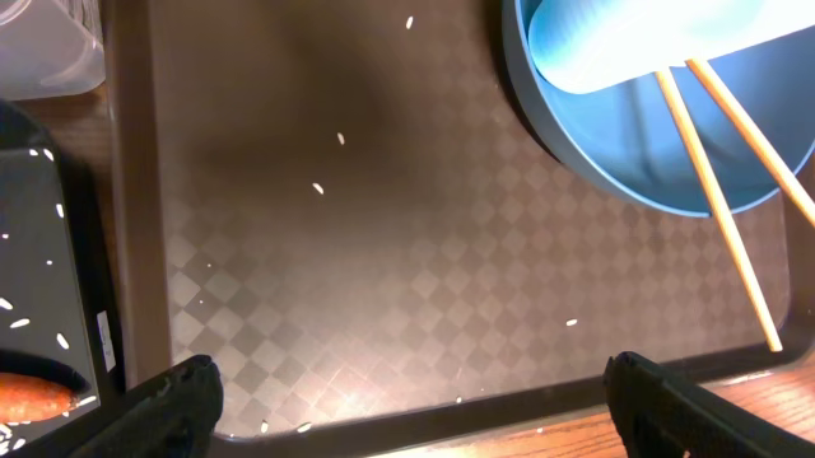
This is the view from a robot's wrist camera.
the light-blue bowl at (606, 129) approach depth from the jaw tips: 176 mm
the carrot at (35, 398) L/R of the jaws: left
left/right shift for the light-blue bowl at (606, 129): right 117 mm
